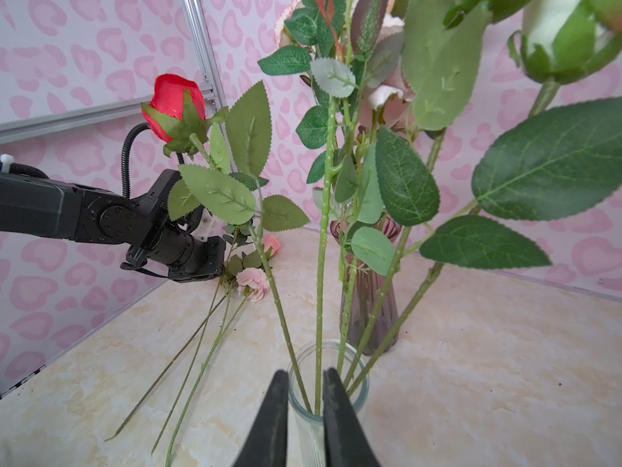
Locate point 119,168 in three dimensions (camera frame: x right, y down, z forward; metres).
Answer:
(-0.471, -0.150, 0.628)

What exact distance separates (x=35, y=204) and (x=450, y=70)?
36.5cm

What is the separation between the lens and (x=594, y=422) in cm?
32.8

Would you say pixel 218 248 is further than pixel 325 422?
Yes

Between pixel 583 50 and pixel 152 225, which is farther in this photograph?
pixel 152 225

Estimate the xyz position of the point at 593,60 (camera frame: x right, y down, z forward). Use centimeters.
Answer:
(12.9, -7.4, 12.3)

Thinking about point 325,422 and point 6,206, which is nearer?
point 325,422

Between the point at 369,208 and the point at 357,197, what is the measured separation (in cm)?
1.3

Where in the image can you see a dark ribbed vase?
[369, 308]

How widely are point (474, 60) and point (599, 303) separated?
580 mm

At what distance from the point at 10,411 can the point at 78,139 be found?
1.627 ft

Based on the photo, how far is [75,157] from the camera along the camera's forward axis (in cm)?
55.6

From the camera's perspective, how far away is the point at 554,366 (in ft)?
1.268

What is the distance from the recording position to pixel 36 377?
485mm

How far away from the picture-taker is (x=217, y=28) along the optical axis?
0.696 m

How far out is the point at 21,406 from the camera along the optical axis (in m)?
0.437

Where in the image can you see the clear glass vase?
[308,420]

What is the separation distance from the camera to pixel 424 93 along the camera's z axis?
0.436 ft

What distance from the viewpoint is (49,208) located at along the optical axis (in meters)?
0.258
